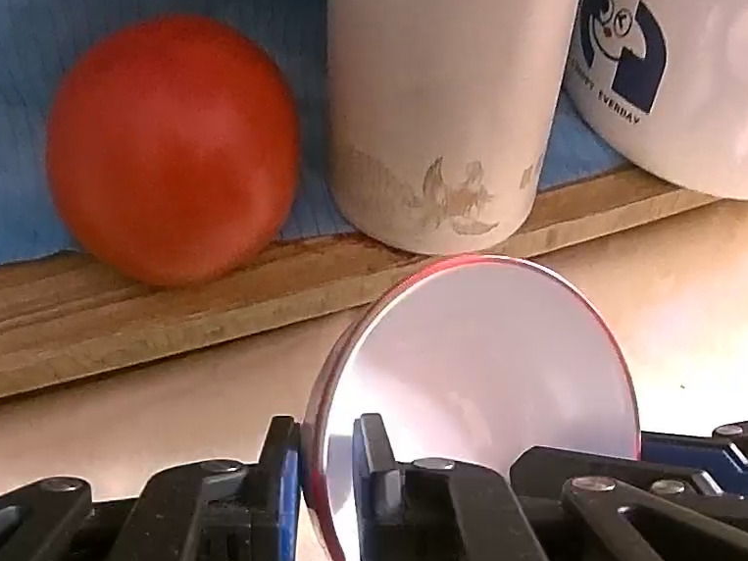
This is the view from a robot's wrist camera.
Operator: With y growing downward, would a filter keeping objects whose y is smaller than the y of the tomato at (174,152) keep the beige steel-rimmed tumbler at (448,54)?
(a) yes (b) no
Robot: a
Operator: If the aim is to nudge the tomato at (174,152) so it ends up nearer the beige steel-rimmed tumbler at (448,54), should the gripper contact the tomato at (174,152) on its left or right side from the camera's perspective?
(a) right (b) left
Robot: b
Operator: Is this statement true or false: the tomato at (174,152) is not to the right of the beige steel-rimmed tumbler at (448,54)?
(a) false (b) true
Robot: b
